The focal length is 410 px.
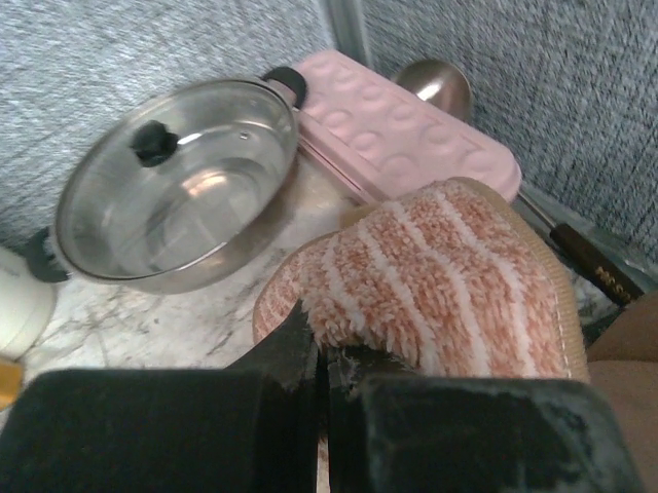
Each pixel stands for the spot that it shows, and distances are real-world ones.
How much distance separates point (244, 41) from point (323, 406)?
1.697 feet

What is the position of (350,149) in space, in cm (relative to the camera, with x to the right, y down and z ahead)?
(1.8, -9.4, 38.0)

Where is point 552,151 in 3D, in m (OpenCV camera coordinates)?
(0.211, -0.093, 0.381)

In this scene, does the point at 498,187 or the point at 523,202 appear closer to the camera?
the point at 498,187

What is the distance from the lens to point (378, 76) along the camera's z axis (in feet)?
1.387

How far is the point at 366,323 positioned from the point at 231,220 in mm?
390

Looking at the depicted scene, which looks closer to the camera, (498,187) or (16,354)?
(498,187)

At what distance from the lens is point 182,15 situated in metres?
0.453

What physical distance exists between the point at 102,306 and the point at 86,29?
0.294 meters

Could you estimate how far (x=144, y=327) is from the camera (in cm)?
41.0

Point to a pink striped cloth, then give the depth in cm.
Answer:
[452, 267], 10.0 cm

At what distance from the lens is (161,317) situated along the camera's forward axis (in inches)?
16.17

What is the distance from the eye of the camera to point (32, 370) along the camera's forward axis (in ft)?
1.374

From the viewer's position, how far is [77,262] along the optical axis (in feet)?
1.232

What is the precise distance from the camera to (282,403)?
0.043 meters

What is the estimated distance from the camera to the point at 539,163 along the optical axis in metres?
0.407

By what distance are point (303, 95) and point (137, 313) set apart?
286mm

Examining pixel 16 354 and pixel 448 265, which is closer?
pixel 448 265
